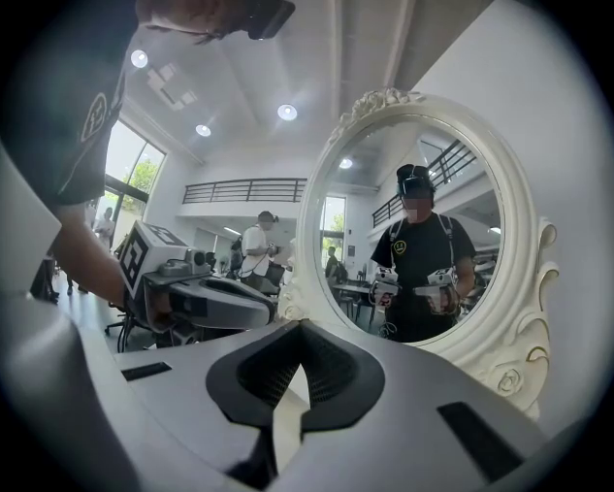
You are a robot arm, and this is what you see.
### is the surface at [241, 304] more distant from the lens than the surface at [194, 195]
no

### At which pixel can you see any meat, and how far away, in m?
meat not found

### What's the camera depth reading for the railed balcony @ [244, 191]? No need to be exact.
3.5 m

